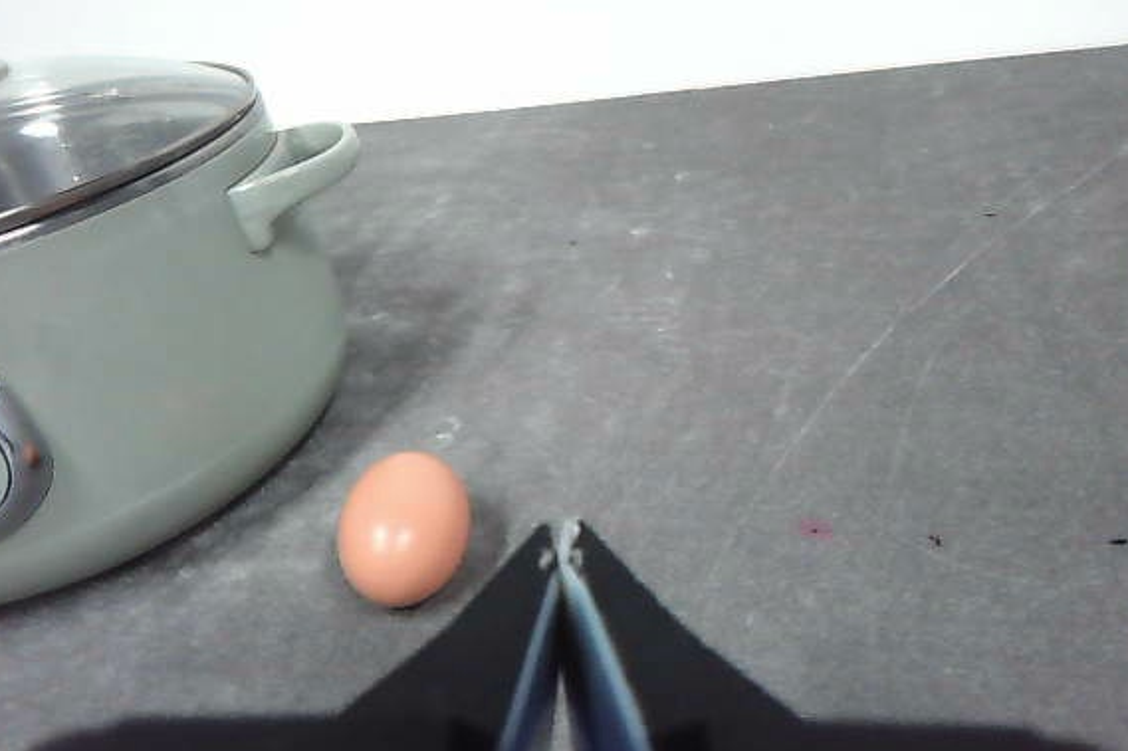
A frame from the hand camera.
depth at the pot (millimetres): 291
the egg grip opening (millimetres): 43
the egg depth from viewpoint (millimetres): 282
